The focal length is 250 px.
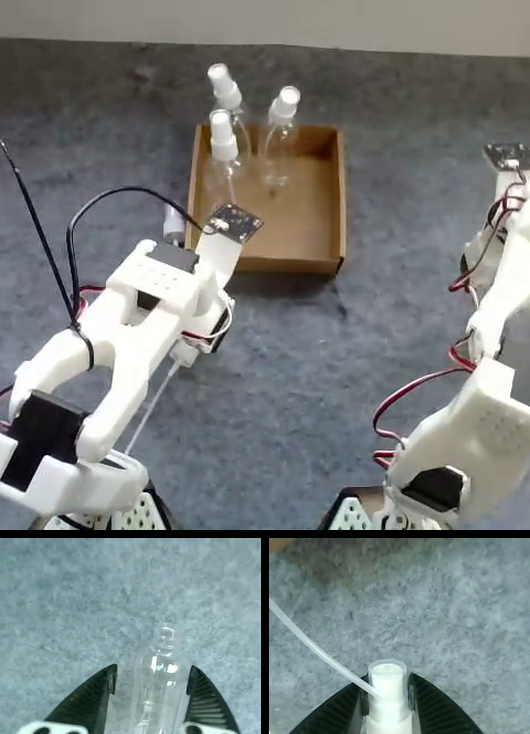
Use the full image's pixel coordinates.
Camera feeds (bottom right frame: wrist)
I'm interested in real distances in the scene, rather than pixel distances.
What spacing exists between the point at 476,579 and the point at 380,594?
0.141 feet

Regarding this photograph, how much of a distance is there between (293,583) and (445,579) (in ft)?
0.223

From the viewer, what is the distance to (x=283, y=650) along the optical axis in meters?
0.123

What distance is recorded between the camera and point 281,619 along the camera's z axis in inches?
4.58

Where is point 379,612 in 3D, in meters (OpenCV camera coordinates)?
(-0.009, -0.011, 0.117)

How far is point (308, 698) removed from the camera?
0.134 m

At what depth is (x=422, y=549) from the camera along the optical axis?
0.108m

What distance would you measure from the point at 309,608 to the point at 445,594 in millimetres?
63

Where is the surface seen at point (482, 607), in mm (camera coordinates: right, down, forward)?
(38, -13, 118)

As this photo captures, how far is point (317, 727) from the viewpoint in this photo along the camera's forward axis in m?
0.089

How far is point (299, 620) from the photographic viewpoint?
11.7cm

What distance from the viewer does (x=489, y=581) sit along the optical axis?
0.114m

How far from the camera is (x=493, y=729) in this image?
146 millimetres

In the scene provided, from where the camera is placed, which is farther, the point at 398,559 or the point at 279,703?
the point at 279,703

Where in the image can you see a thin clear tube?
[290,628]

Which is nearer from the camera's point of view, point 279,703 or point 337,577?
point 337,577
